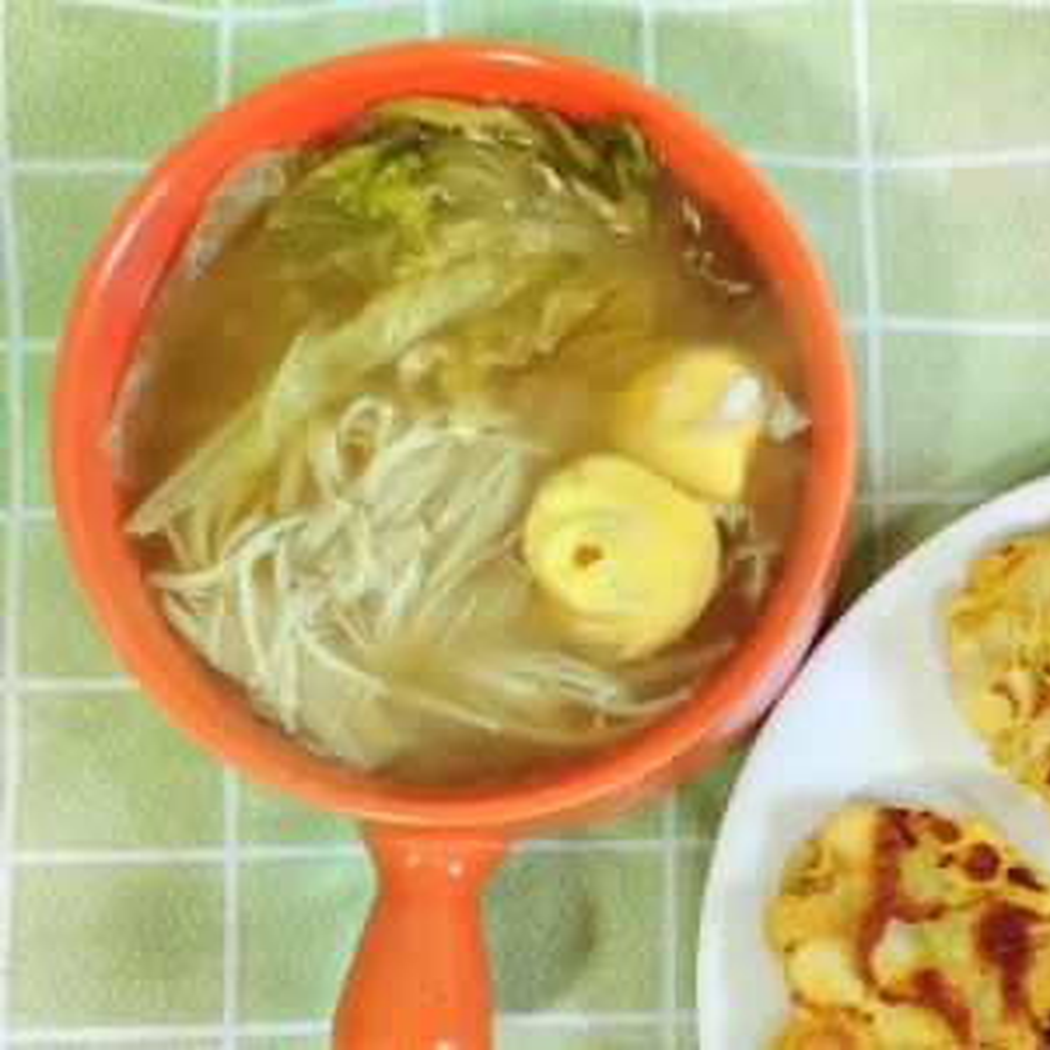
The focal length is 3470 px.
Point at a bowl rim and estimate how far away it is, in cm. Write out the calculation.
Pixel: (141, 278)
Edge pixels: (71, 299), (834, 579)
Span in the image = √((834 − 71)² + (579 − 299)²) = 813 px
True span ≈ 15.2 cm
Depth = focal length × true span ÷ span in the image = 3470 × 15.2 ÷ 813 = 64.9 cm
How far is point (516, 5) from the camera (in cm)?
72.6
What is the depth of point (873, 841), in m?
0.691
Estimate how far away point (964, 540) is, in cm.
69.8
